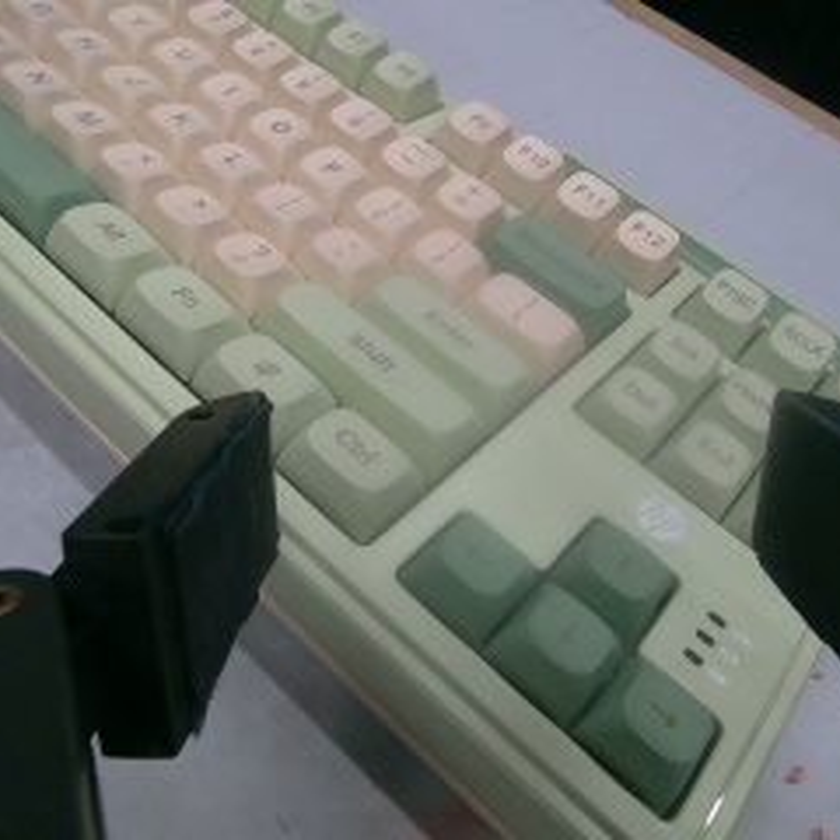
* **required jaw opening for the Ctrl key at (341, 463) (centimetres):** 2.2
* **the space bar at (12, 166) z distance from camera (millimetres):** 159
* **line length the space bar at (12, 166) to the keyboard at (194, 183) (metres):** 0.037
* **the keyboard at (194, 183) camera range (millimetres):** 177
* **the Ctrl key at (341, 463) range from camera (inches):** 5.3
